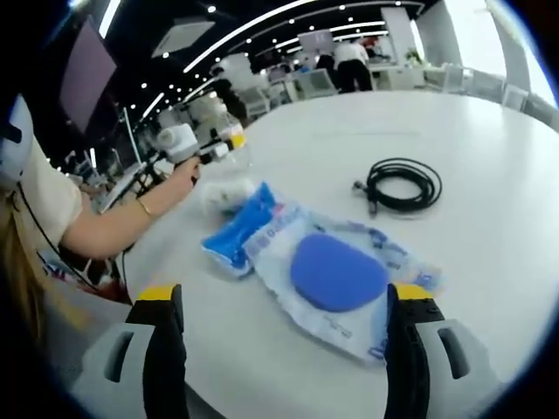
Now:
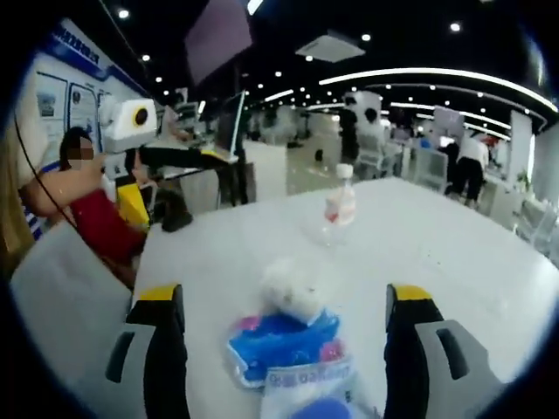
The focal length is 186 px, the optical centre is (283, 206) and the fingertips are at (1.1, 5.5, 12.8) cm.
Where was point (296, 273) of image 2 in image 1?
[221, 182]
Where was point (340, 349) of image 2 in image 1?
[283, 204]
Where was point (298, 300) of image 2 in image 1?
[231, 193]
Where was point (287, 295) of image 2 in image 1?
[222, 195]
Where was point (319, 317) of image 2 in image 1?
[253, 194]
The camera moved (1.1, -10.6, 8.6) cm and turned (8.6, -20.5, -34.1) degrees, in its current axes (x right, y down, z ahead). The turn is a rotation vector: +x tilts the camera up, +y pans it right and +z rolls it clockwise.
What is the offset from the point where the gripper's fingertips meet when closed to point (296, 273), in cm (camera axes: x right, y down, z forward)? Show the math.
In image 1: (221, 182)
Lens distortion: too large to triangulate
Estimated depth: about 23.5 cm
Right of the camera: about 1.7 cm
Down from the camera: about 9.0 cm
From the fingertips = (right, down, depth) - fingertips = (1.7, 9.0, 23.5) - (1.1, 5.5, 12.8) = (0.6, 3.5, 10.7) cm
Between the fingers? no
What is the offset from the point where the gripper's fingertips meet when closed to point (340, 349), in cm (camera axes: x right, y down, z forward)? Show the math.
In image 1: (283, 204)
Lens distortion: too large to triangulate
Estimated depth: about 16.9 cm
Right of the camera: about 6.9 cm
Down from the camera: about 17.6 cm
From the fingertips = (right, down, depth) - fingertips = (6.9, 17.6, 16.9) - (1.1, 5.5, 12.8) = (5.8, 12.1, 4.1) cm
Between the fingers? no
